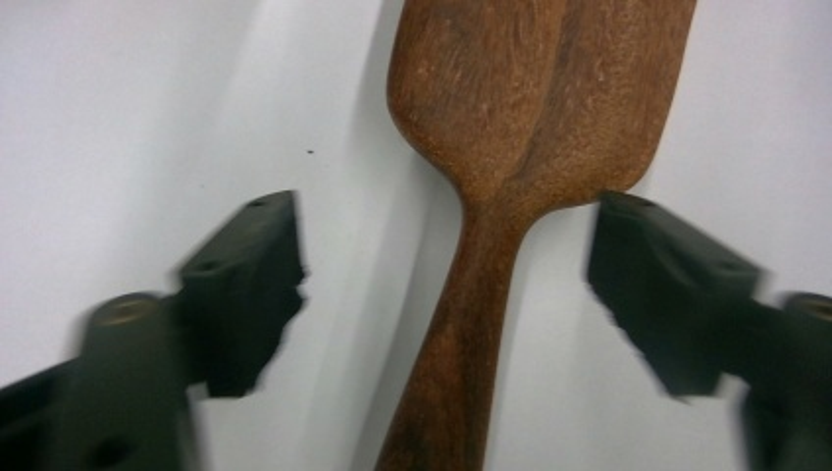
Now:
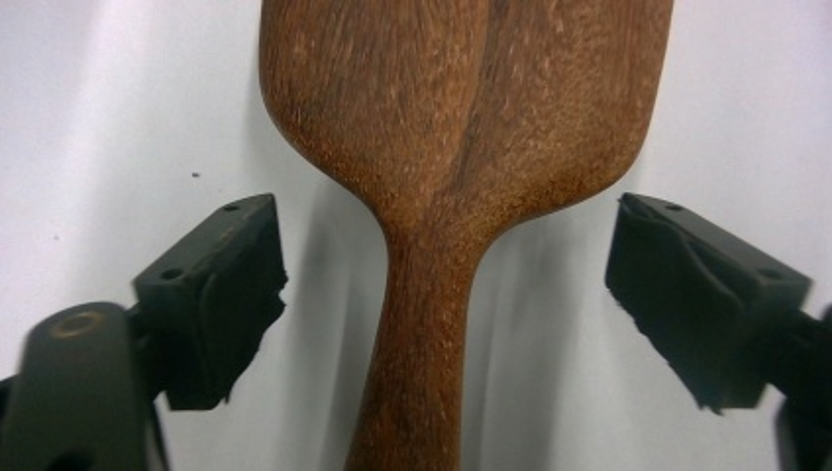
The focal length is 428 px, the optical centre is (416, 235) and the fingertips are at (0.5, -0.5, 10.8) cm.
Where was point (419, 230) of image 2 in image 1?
[490, 203]
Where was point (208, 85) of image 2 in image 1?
[328, 86]
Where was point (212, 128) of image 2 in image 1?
[327, 119]
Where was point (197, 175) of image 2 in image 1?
[311, 152]
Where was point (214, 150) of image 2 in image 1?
[326, 135]
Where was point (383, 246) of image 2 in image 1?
[459, 214]
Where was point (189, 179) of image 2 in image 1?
[304, 155]
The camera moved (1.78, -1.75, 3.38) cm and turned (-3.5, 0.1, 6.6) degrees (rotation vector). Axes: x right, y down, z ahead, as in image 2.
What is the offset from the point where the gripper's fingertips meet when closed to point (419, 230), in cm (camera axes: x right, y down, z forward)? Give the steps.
Match in image 1: (490, 203)
Lens distortion: small
With the camera's turn undone = (490, 203) rotated by (3.5, -0.1, -6.6) degrees = (484, 168)
Parallax in x = 484 − 419 = 65 px
Pixels from centre = 484 − 416 = 68 px
Depth = (focal length × move right − pixels from centre × move ahead) / parallax = (428 × 1.78 − 68 × 3.38) / 65 = (761.84 − 229.84) / 65 = 532 / 65 = 8.2 cm
Right of the camera = (x − centre x) × depth / focal length = (419 − 416) × 8.2 / 428 = 0.1 cm
Down from the camera = (y − centre y) × depth / focal length = (230 − 235) × 8.2 / 428 = -0.1 cm
Offset = (right, down, depth) − fingertips = (0.1, -0.1, 8.2) − (0.5, -0.5, 10.8) = (-0.4, 0.4, -2.6) cm
Between the fingers? maybe
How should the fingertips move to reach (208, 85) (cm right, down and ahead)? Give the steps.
Match in image 1: (328, 86)
Lens distortion: small
With the camera's turn undone = (328, 86) rotated by (3.5, -0.1, -6.6) degrees = (307, 68)
Parallax in x = 307 − 208 = 99 px
Pixels from centre = 307 − 416 = -109 px
Depth = (focal length × move right − pixels from centre × move ahead) / parallax = (428 × 1.78 − (-109) × 3.38) / 99 = (761.84 − (-368.42)) / 99 = 1130.26 / 99 = 11.4 cm
Right of the camera = (x − centre x) × depth / focal length = (208 − 416) × 11.4 / 428 = -5.5 cm
Down from the camera = (y − centre y) × depth / focal length = (85 − 235) × 11.4 / 428 = -4.0 cm
Offset = (right, down, depth) − fingertips = (-5.5, -4.0, 11.4) − (0.5, -0.5, 10.8) = (-6.0, -3.5, 0.6) cm
Between the fingers? no
